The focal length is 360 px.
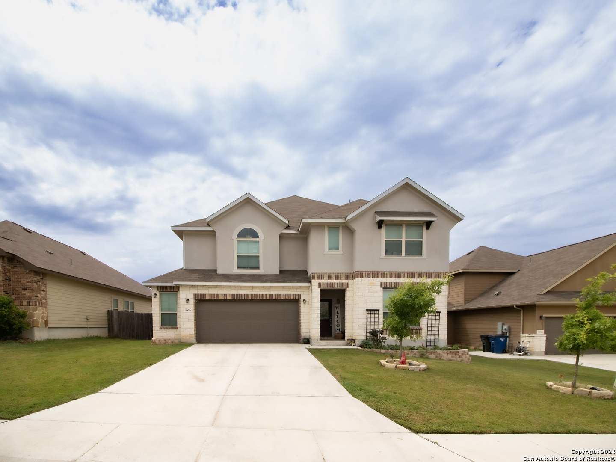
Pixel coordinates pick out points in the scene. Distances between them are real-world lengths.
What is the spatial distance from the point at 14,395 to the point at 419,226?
15.0 meters

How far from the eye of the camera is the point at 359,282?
52.9ft

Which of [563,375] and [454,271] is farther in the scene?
[454,271]

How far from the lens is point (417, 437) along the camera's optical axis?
584cm

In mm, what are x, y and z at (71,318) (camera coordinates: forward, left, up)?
(18500, 12306, -4569)

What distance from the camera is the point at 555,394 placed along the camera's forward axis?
875 centimetres

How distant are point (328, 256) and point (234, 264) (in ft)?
15.5

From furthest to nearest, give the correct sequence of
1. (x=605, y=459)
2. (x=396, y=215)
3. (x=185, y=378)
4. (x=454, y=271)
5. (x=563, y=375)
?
(x=454, y=271)
(x=396, y=215)
(x=563, y=375)
(x=185, y=378)
(x=605, y=459)

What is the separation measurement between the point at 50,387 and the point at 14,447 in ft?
11.4

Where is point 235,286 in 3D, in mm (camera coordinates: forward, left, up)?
(16531, 3367, -2573)

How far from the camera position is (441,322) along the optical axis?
16156 millimetres

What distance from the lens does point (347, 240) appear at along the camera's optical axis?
17.0 metres

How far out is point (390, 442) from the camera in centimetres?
564

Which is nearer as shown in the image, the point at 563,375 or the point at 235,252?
the point at 563,375

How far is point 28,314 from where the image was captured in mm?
15953

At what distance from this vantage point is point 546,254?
21.8 meters

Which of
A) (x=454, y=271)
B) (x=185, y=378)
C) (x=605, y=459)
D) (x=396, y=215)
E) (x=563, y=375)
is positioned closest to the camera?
(x=605, y=459)

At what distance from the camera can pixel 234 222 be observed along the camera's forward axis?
17.8 metres

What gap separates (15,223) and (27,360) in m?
12.4

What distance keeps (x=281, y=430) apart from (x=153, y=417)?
93.5 inches

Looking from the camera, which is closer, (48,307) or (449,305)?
(48,307)

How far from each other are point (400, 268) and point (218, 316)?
8774 millimetres

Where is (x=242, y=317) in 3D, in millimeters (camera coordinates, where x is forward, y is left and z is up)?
(16875, 3113, -4086)
